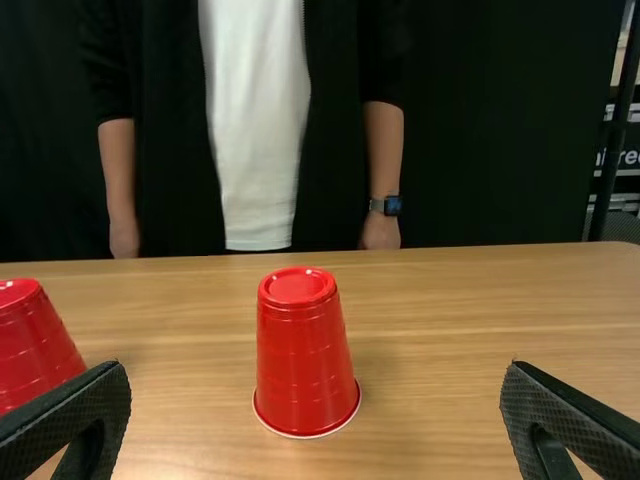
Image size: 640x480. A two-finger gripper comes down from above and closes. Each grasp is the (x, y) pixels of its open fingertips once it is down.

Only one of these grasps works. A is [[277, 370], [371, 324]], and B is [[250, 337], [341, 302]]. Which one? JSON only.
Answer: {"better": "B", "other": "slips"}

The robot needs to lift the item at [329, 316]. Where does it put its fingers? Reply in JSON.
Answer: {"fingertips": [[244, 329], [354, 318]]}

